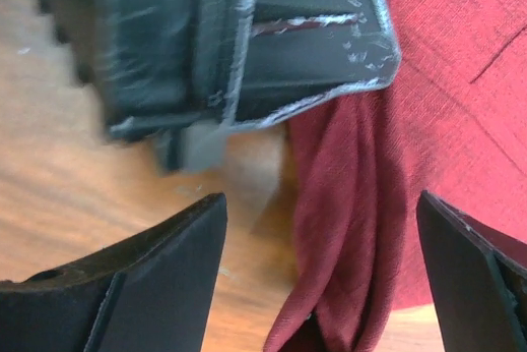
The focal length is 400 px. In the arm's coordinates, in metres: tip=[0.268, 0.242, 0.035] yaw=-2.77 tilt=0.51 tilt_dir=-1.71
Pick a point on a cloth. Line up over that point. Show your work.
Cloth: pixel (506, 115)
Spot straight below the gripper: (311, 182)
Error right in the picture ≈ 0.095 m
Error up in the picture ≈ 0.017 m
Picture right, in the arm's axes = (cos(yaw), sin(yaw)) = (cos(-2.77), sin(-2.77)) = (-0.932, -0.363)
Picture up, in the arm's axes = (-sin(yaw), cos(yaw)) = (0.363, -0.932)
Move = error right · picture right + error up · picture up = 0.095 · (-0.932, -0.363) + 0.017 · (0.363, -0.932) = (-0.082, -0.050) m
Target = tip + move = (0.268, 0.242) + (-0.082, -0.050) = (0.186, 0.192) m
Length of the move = √((-0.082)² + (-0.050)²) = 0.096 m
Lined up to begin with (within 0.02 m)? 0.096 ≥ 0.02, so no
